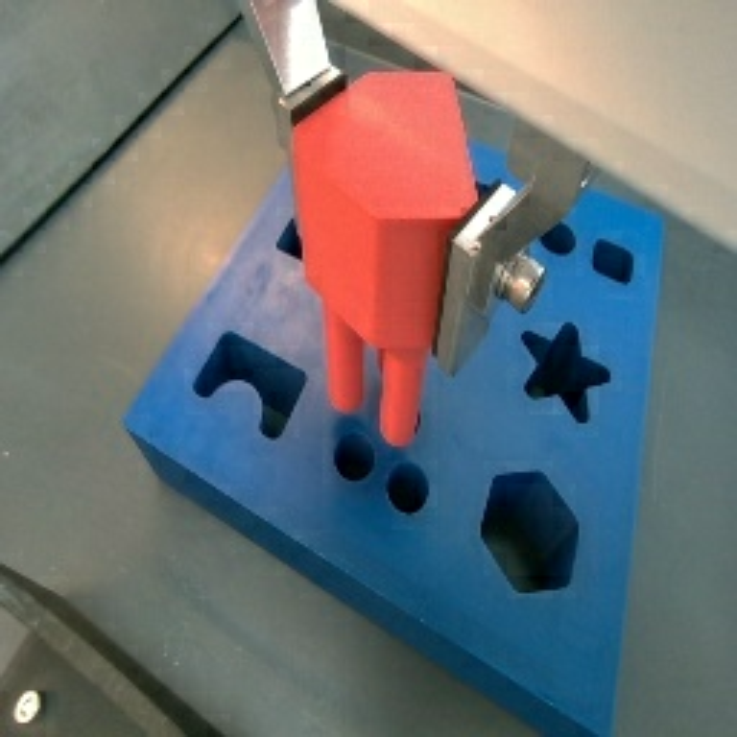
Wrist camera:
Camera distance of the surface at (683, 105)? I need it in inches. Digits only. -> 2.5
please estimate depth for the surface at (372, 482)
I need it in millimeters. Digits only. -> 201
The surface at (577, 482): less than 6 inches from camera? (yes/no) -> no
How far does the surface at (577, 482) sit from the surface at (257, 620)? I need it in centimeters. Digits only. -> 16.1
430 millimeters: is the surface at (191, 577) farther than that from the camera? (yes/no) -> no
